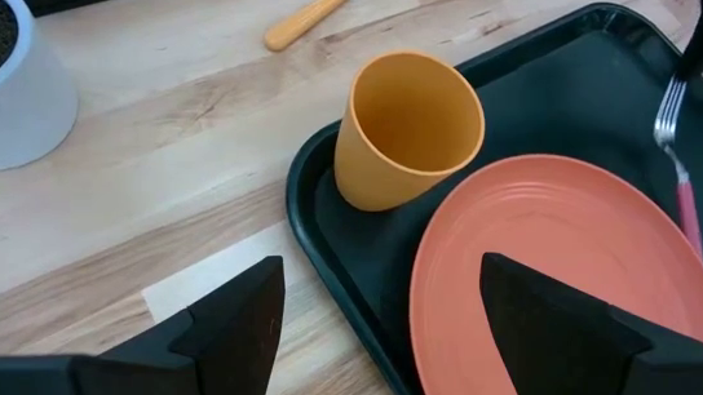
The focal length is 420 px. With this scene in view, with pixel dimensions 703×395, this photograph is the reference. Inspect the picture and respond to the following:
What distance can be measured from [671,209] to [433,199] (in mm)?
245

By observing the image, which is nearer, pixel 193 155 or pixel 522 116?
pixel 193 155

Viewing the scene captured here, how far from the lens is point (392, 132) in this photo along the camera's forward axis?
306 mm

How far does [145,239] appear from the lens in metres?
0.273

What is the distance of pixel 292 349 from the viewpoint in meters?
0.271

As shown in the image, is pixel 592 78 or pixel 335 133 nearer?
pixel 335 133

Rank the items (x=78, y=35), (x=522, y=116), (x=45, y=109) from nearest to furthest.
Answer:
(x=45, y=109), (x=78, y=35), (x=522, y=116)

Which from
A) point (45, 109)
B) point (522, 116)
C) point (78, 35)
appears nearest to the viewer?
point (45, 109)

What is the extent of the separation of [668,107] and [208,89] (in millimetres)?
420

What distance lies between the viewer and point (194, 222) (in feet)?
0.933

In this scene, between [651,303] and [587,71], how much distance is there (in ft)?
0.790

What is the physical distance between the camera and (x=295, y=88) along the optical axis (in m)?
0.343

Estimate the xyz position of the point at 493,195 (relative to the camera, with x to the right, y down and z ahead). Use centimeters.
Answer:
(10.9, -0.1, 32.4)

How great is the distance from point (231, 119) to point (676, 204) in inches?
16.37

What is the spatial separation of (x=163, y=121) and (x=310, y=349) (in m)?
0.194

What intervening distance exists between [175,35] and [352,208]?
0.654 feet

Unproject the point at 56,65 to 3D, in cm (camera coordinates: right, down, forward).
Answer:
(-18.9, -8.5, 26.3)

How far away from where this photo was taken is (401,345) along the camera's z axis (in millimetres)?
288

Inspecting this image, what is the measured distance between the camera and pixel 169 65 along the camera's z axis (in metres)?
0.323

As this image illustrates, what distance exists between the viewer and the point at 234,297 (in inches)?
3.09

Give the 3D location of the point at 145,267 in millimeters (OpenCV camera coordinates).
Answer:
(-133, 46, 266)

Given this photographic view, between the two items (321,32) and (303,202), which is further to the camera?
(321,32)

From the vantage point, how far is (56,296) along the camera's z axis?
248mm
